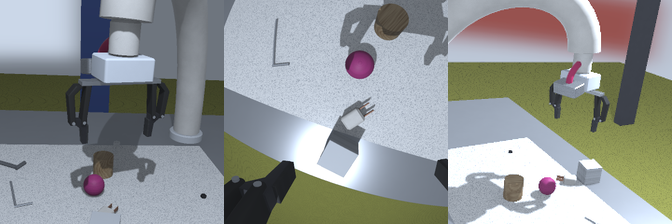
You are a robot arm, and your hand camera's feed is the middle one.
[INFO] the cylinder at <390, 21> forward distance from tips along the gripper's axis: 10.5 centimetres
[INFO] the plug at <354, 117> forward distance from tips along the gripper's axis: 13.0 centimetres
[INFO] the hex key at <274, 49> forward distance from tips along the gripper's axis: 14.9 centimetres
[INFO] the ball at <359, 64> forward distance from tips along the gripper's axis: 10.9 centimetres
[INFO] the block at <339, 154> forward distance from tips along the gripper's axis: 10.7 centimetres
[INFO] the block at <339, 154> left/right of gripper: left
